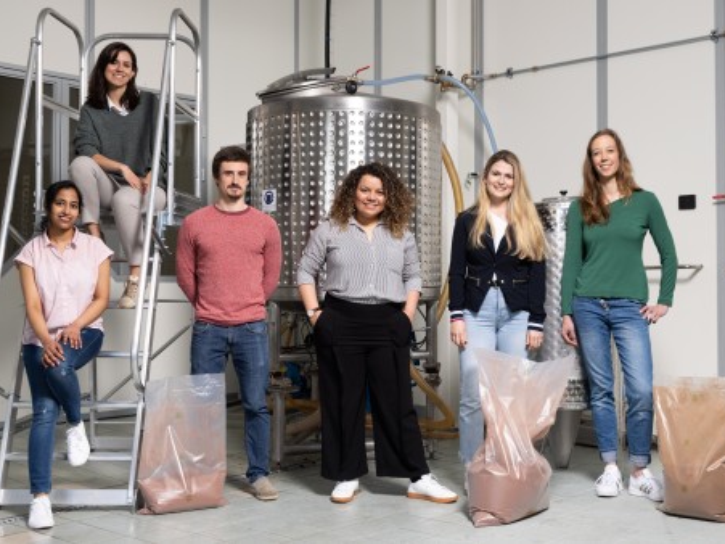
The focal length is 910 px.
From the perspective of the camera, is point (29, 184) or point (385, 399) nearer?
point (385, 399)

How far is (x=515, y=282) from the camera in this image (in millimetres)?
3455

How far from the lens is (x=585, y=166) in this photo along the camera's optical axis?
140 inches

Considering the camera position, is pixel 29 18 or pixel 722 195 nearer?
pixel 722 195

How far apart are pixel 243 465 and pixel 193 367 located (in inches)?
37.2

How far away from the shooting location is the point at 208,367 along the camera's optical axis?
3433 mm

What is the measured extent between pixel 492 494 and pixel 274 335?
1461 mm

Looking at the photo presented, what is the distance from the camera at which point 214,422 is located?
3327 mm

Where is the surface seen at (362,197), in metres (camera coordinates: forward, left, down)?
(3.42, 0.00, -0.28)

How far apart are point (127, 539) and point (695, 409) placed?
1.95 m

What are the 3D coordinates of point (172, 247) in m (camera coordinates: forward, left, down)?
(6.00, 1.24, -0.16)

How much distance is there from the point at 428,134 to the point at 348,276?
110 centimetres

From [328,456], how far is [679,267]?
83.1 inches

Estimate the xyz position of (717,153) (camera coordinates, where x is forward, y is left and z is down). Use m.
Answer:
(4.40, -1.73, -0.57)

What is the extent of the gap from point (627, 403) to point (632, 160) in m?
1.68

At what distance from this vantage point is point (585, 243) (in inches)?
141

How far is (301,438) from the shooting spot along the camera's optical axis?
465 centimetres

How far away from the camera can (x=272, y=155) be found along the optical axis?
4116 millimetres

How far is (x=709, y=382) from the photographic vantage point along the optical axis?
10.3 feet

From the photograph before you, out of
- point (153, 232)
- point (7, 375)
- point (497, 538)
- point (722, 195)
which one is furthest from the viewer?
point (7, 375)

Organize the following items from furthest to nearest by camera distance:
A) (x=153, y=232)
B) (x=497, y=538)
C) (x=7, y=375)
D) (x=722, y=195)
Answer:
(x=7, y=375) > (x=722, y=195) > (x=153, y=232) > (x=497, y=538)

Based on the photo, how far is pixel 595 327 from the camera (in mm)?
3512

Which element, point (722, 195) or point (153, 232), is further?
point (722, 195)
